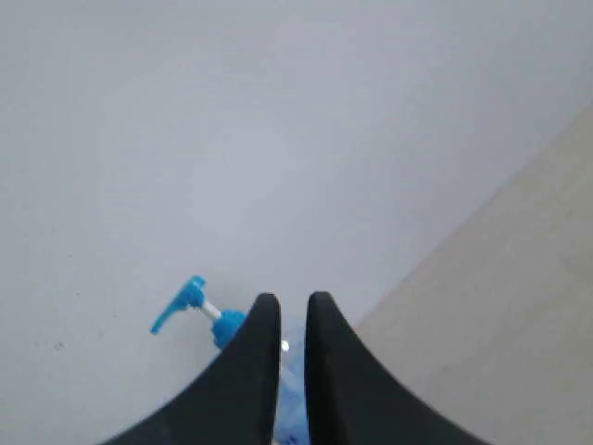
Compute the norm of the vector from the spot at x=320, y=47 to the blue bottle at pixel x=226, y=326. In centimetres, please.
38.0 cm
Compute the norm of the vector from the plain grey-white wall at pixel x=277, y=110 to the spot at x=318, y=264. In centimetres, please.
23.7 cm
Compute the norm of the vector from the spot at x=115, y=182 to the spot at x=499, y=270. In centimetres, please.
52.0 cm
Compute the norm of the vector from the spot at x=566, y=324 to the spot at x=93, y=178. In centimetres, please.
59.7 cm
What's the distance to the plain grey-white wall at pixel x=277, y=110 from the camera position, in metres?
0.625 m
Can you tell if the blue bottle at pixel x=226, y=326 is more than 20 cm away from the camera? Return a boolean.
true
